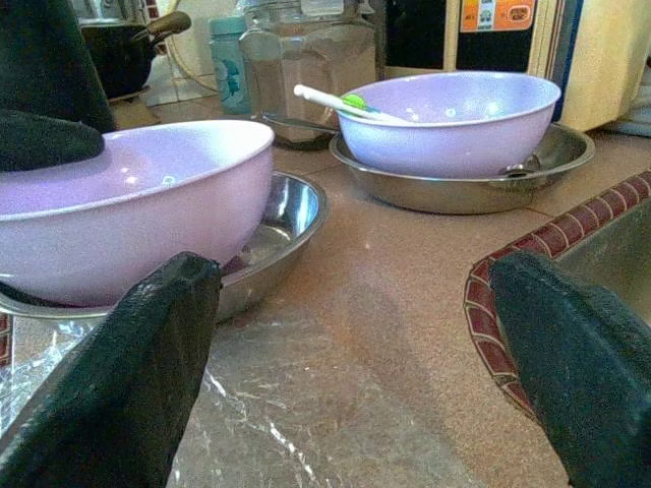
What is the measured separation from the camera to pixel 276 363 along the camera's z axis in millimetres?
158

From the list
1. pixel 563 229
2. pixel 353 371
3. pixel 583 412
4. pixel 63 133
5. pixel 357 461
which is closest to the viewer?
pixel 583 412

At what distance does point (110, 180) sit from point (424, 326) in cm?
18.6

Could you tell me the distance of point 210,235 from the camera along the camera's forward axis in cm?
15.7

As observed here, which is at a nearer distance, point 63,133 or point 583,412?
point 583,412

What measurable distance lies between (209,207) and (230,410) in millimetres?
72

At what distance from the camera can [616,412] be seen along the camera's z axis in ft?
0.20

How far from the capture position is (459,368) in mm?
149

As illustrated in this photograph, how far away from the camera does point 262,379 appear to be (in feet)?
0.50

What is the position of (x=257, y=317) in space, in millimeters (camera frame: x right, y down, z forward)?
(-30, 35, 183)

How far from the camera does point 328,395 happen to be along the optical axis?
0.14 metres

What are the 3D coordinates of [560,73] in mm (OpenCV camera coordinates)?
(184, -129, 318)

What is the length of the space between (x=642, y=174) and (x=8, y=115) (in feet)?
1.32

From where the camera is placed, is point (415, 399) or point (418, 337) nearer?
point (415, 399)

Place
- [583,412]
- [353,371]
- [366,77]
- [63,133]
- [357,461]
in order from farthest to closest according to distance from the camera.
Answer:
[366,77]
[63,133]
[353,371]
[357,461]
[583,412]

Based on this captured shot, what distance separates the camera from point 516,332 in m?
0.09

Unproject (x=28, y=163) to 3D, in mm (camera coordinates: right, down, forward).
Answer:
(-148, -37, 203)

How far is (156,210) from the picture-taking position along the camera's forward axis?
0.14 m

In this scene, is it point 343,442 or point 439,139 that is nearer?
point 343,442

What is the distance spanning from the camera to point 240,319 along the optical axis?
0.597 feet

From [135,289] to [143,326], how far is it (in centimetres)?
1.2

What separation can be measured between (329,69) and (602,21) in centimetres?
21.5

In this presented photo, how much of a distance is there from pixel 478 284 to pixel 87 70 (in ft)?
1.17
